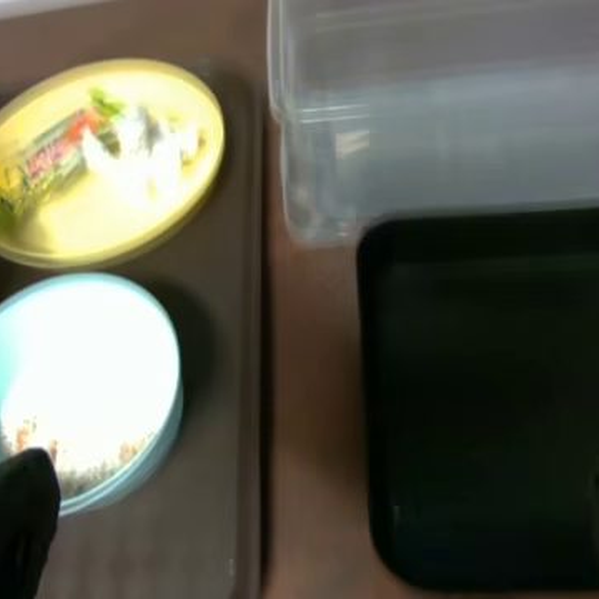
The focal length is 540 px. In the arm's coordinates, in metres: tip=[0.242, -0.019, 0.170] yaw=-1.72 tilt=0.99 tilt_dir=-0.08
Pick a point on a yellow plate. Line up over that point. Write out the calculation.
Yellow plate: pixel (89, 225)
Where the gripper would land: (353, 581)
Offset right in the picture ≈ -0.169 m
Offset up in the picture ≈ 0.211 m
Picture right, in the arm's axes = (cos(yaw), sin(yaw)) = (cos(-1.72), sin(-1.72)) = (-0.149, -0.989)
Picture up, in the arm's axes = (-sin(yaw), cos(yaw)) = (0.989, -0.149)
Move = offset right * picture right + offset up * picture up = -0.169 * (-0.149, -0.989) + 0.211 * (0.989, -0.149) = (0.234, 0.136) m
New position = tip + move = (0.242, -0.019) + (0.234, 0.136) = (0.476, 0.117) m
Distance to move = sqrt(0.234^2 + 0.136^2) = 0.271 m
Lined up already (within 0.02 m)? 0.271 >= 0.02, so no
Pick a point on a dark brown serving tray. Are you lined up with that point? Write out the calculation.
Dark brown serving tray: pixel (170, 543)
Where the gripper would land: (353, 581)
Offset right in the picture ≈ -0.087 m
Offset up in the picture ≈ 0.016 m
Picture right, in the arm's axes = (cos(yaw), sin(yaw)) = (cos(-1.72), sin(-1.72)) = (-0.149, -0.989)
Picture up, in the arm's axes = (-sin(yaw), cos(yaw)) = (0.989, -0.149)
Move = offset right * picture right + offset up * picture up = -0.087 * (-0.149, -0.989) + 0.016 * (0.989, -0.149) = (0.029, 0.084) m
New position = tip + move = (0.242, -0.019) + (0.029, 0.084) = (0.271, 0.065) m
Distance to move = sqrt(0.029^2 + 0.084^2) = 0.089 m
Lined up (within 0.02 m)? 0.089 >= 0.02, so no
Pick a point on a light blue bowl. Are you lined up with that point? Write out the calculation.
Light blue bowl: pixel (77, 341)
Where the gripper would land: (353, 581)
Offset right in the picture ≈ -0.155 m
Offset up in the picture ≈ 0.122 m
Picture right, in the arm's axes = (cos(yaw), sin(yaw)) = (cos(-1.72), sin(-1.72)) = (-0.149, -0.989)
Picture up, in the arm's axes = (-sin(yaw), cos(yaw)) = (0.989, -0.149)
Move = offset right * picture right + offset up * picture up = -0.155 * (-0.149, -0.989) + 0.122 * (0.989, -0.149) = (0.144, 0.135) m
New position = tip + move = (0.242, -0.019) + (0.144, 0.135) = (0.386, 0.116) m
Distance to move = sqrt(0.144^2 + 0.135^2) = 0.197 m
Lined up (within 0.02 m)? 0.197 >= 0.02, so no
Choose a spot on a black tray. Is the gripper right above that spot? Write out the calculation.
Black tray: pixel (576, 330)
Where the gripper would land: (353, 581)
Offset right in the picture ≈ 0.127 m
Offset up in the picture ≈ 0.121 m
Picture right, in the arm's axes = (cos(yaw), sin(yaw)) = (cos(-1.72), sin(-1.72)) = (-0.149, -0.989)
Picture up, in the arm's axes = (-sin(yaw), cos(yaw)) = (0.989, -0.149)
Move = offset right * picture right + offset up * picture up = 0.127 * (-0.149, -0.989) + 0.121 * (0.989, -0.149) = (0.101, -0.144) m
New position = tip + move = (0.242, -0.019) + (0.101, -0.144) = (0.343, -0.163) m
Distance to move = sqrt(0.101^2 + (-0.144)^2) = 0.176 m
Lined up (within 0.02 m)? 0.176 >= 0.02, so no
